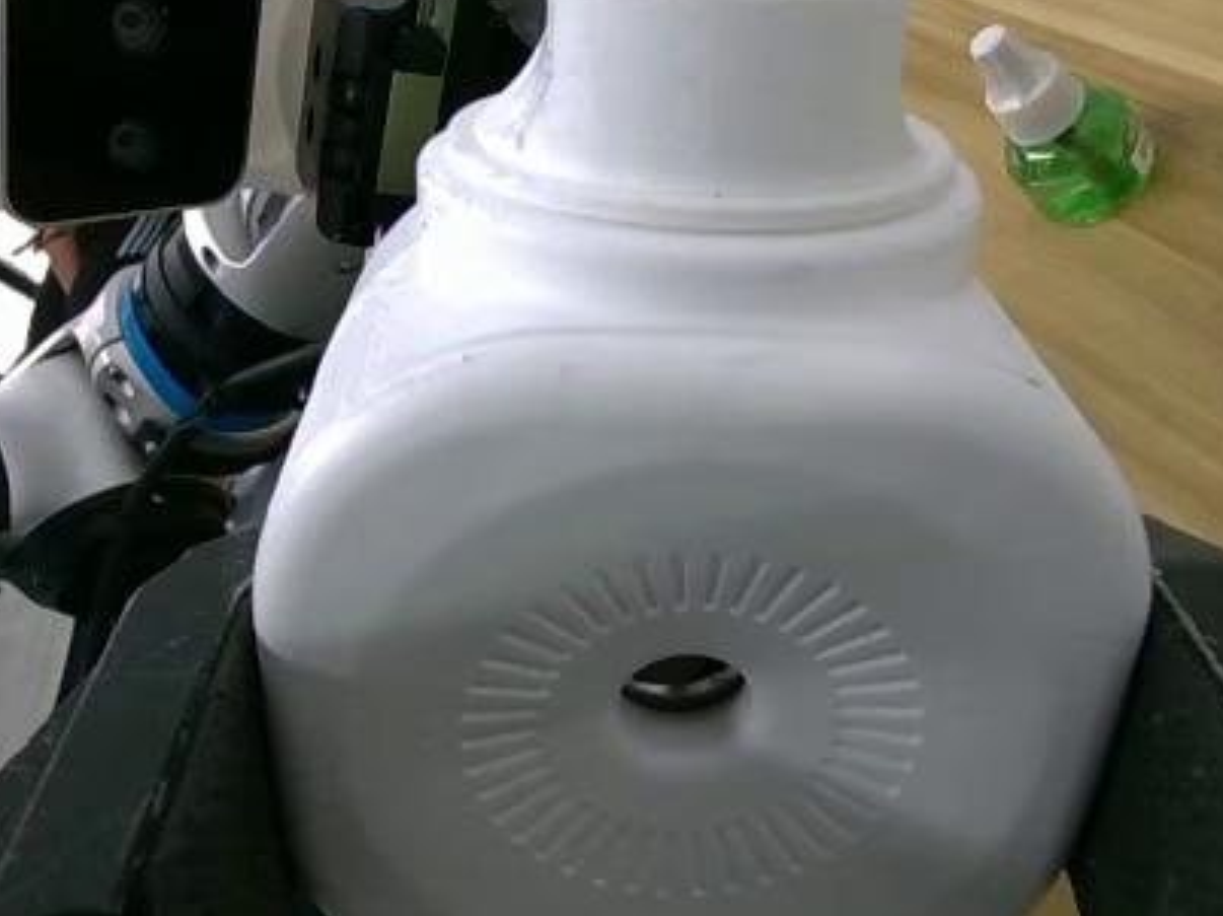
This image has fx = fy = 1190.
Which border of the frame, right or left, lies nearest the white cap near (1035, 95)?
Right.
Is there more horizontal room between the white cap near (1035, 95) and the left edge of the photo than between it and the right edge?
Yes.
